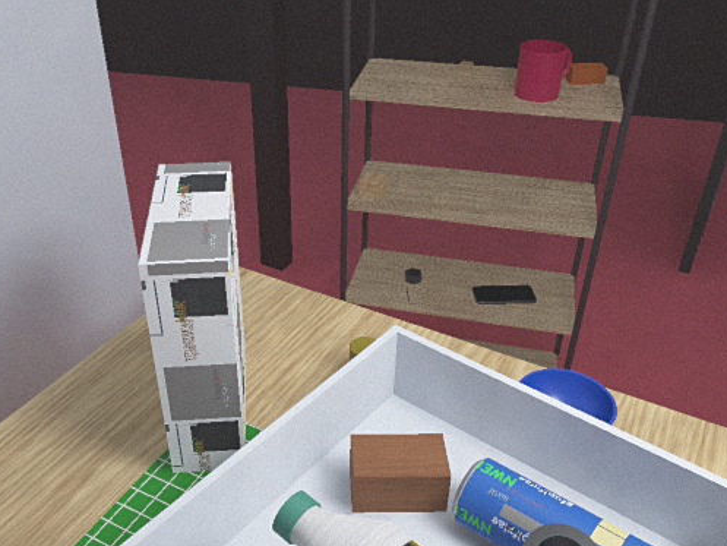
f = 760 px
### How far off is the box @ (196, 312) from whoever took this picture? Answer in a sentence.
The box @ (196, 312) appears at a camera distance of 52.7 centimetres.

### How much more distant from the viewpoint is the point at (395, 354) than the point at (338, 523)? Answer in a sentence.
The difference in camera distance, the point at (395, 354) minus the point at (338, 523), is 23.5 centimetres.

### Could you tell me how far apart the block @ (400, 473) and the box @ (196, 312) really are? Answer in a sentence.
Measured point to point, the block @ (400, 473) and the box @ (196, 312) are 19.1 centimetres apart.

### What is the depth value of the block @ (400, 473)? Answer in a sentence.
The depth at the block @ (400, 473) is 56.2 centimetres.

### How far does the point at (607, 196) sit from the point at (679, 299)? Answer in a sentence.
From the point at (679, 299) to the point at (607, 196) it is 90.8 centimetres.

